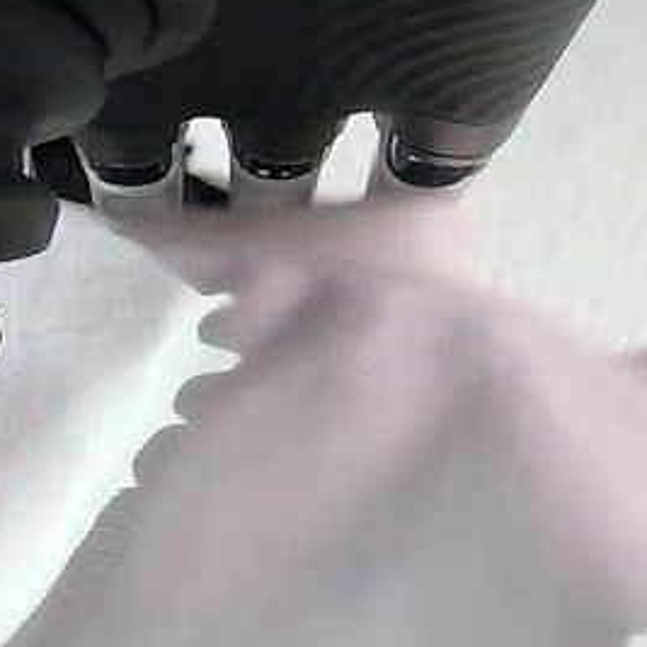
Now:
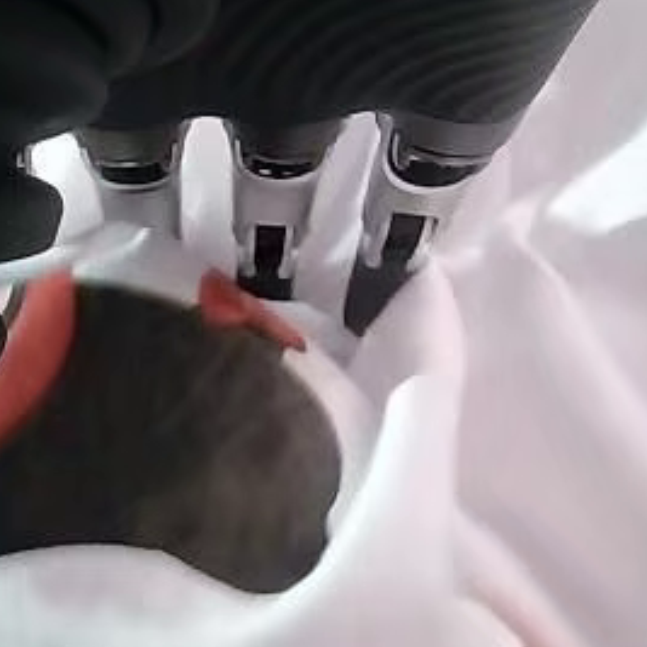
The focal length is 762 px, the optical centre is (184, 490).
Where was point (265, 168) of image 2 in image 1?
on the gripper
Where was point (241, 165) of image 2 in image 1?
on the gripper
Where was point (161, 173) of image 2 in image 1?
on the gripper
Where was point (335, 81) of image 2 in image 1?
on the gripper
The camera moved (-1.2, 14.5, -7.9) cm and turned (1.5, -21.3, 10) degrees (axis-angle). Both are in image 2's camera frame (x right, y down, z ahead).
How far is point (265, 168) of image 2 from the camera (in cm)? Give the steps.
In image 1: it moves with the camera, so can't triangulate
Depth ≈ 12.5 cm
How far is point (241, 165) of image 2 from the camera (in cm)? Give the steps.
In image 1: it moves with the camera, so can't triangulate
Depth ≈ 12.6 cm
